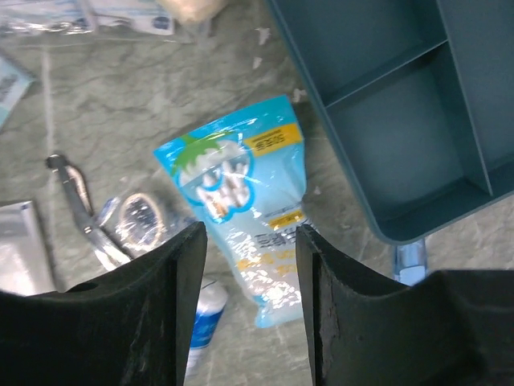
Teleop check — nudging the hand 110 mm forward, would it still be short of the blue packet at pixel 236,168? no
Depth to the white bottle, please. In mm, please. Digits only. 225
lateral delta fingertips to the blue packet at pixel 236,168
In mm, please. left by 13
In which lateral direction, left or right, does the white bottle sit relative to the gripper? left
